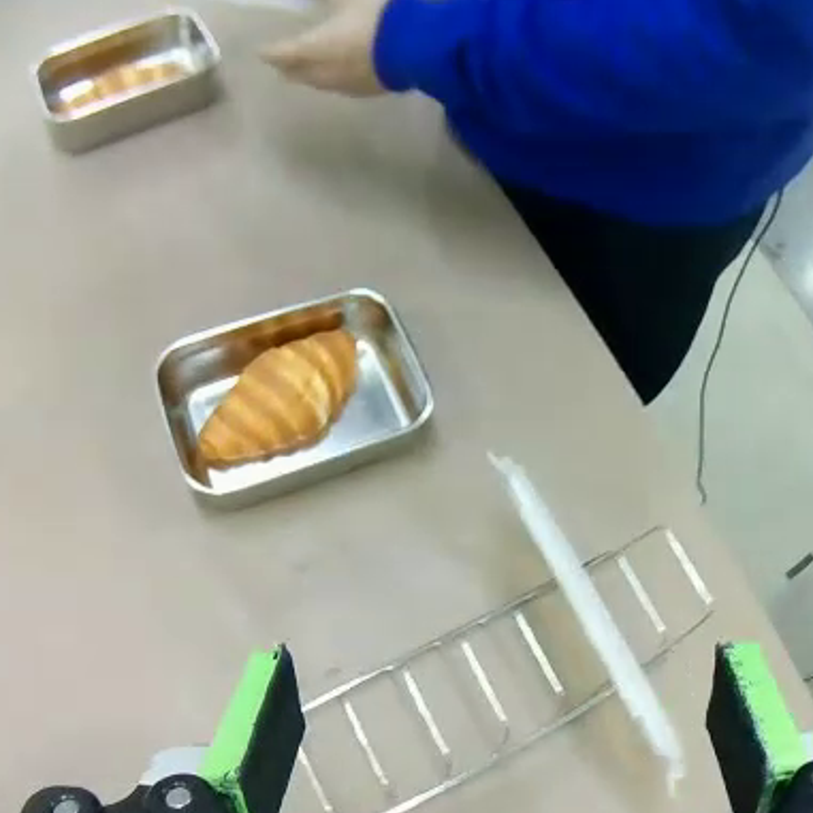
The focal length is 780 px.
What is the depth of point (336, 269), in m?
0.647
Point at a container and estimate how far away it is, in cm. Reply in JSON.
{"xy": [389, 410], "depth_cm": 58.6}
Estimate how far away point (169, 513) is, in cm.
55.4
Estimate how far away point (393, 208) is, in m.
0.677
